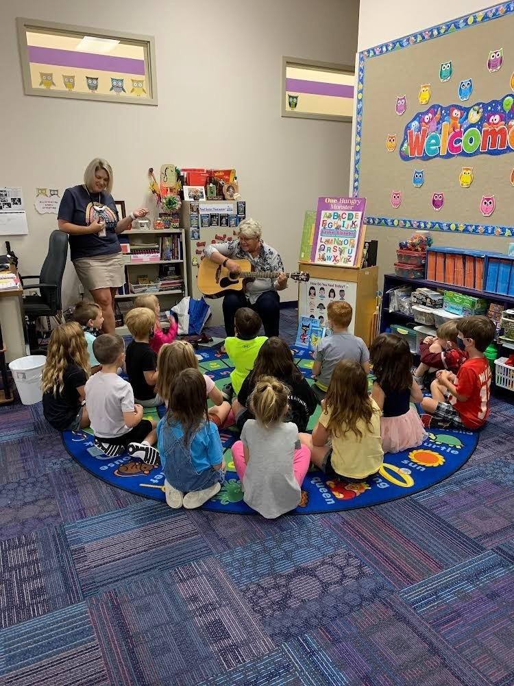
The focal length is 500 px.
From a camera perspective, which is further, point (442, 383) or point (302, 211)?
point (302, 211)

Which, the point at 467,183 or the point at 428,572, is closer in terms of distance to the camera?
the point at 428,572

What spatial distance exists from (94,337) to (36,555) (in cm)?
165

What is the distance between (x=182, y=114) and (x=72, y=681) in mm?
5387

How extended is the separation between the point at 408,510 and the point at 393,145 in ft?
11.9

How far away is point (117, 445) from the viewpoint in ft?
9.45

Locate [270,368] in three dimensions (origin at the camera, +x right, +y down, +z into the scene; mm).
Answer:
(74, 142, 2748)

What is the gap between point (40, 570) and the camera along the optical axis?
6.77 ft

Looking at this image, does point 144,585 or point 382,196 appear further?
point 382,196

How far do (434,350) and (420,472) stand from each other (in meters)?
1.14

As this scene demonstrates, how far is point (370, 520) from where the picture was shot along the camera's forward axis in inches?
92.7

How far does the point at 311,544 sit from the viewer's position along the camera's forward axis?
7.20 feet

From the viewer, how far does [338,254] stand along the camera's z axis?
4.54 meters

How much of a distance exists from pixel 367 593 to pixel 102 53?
5.47 metres

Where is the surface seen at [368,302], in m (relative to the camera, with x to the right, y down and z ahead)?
(1.04, -0.37, 4.64)

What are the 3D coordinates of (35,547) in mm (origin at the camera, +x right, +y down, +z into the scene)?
(-978, 902, 2193)

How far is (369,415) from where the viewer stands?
2.44 m

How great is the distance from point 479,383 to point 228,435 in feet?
5.28

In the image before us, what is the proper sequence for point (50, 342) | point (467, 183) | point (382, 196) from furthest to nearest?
point (382, 196) → point (467, 183) → point (50, 342)

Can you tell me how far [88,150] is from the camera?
5.16 metres

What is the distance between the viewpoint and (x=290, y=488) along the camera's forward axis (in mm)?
2330

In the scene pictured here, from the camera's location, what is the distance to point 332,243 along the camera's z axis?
460 centimetres

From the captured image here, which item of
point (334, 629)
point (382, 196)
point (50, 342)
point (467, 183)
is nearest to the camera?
point (334, 629)
